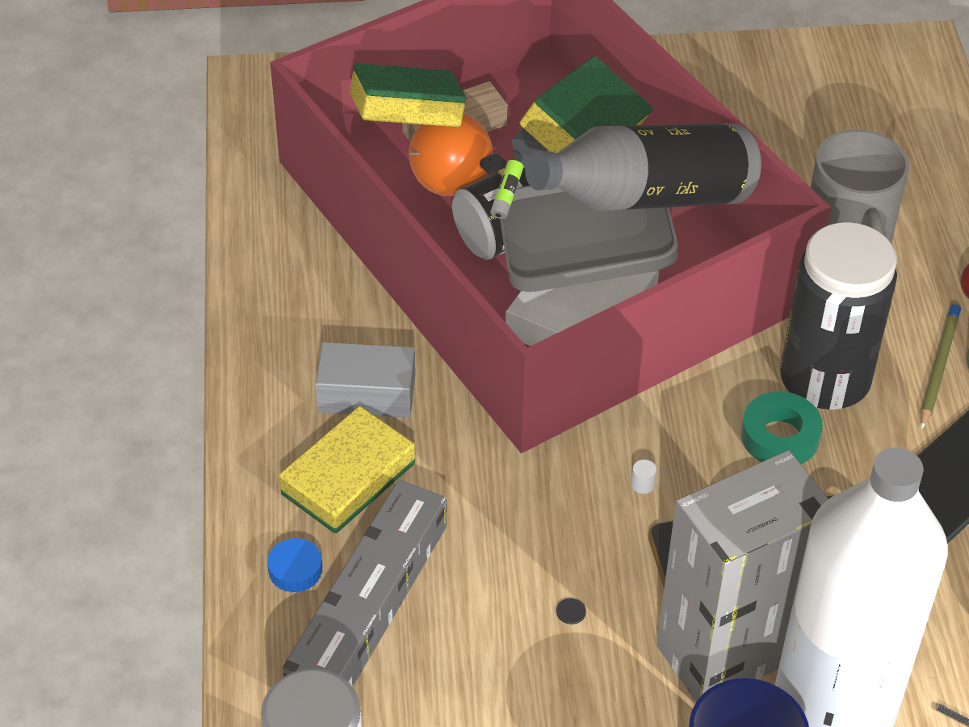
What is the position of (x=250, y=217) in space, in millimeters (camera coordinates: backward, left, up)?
(-1808, 208, 130)

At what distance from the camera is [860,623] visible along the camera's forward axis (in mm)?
1297

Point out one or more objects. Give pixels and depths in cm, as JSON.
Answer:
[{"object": "key", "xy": [493, 165], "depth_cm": 175.2}]

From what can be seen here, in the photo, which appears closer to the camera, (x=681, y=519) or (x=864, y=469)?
(x=681, y=519)

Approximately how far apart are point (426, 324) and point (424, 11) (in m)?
0.31

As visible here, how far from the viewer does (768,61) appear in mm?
1951

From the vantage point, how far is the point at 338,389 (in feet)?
5.38

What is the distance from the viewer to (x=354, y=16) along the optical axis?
3.11m

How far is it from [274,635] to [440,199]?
47.5 centimetres

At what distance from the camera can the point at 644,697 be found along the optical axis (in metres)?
1.49

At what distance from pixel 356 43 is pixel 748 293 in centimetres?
42.1

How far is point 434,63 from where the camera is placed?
1874 mm

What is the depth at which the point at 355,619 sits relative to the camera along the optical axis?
1.49 metres

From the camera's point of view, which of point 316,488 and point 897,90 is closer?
point 316,488

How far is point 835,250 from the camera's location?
1579 millimetres

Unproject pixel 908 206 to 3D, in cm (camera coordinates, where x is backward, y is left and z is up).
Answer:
(-182.5, -38.1, 14.1)

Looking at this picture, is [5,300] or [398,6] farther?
[398,6]

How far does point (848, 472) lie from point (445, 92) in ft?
1.53
